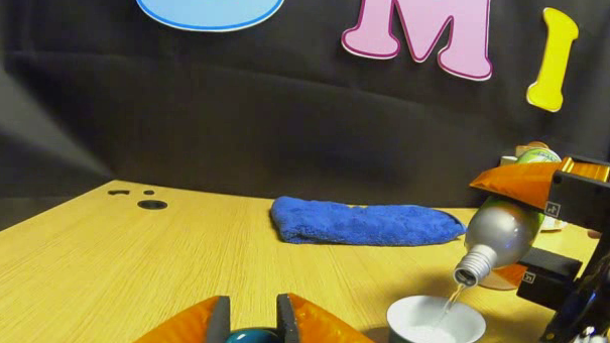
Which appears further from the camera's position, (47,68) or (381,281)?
(47,68)

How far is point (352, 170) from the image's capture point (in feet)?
2.19

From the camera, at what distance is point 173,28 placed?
1.601 feet

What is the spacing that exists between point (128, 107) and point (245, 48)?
0.26 meters

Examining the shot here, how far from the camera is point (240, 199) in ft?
2.15

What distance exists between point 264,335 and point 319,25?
0.57 metres

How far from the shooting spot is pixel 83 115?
1.712ft

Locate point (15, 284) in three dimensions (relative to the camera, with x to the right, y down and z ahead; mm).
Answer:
(-256, 127, 188)

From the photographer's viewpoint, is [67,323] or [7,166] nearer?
[67,323]

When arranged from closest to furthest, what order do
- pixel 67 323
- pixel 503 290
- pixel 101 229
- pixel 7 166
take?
pixel 67 323 → pixel 503 290 → pixel 101 229 → pixel 7 166

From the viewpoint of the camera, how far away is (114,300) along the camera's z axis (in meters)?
0.23

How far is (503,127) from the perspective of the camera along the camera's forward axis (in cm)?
67.7

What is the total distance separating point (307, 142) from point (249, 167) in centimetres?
12.8

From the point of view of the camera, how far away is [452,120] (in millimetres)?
653

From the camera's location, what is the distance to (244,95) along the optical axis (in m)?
0.57

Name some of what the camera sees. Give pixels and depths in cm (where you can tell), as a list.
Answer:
- white teacup (437, 325): 21.5 cm
- blue towel (361, 221): 51.2 cm
- wooden table (65, 284): 22.2 cm
- tilted water bottle (497, 234)

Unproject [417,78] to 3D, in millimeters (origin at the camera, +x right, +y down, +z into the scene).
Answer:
(235, -208, 605)

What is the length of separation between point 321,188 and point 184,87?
1.180 ft
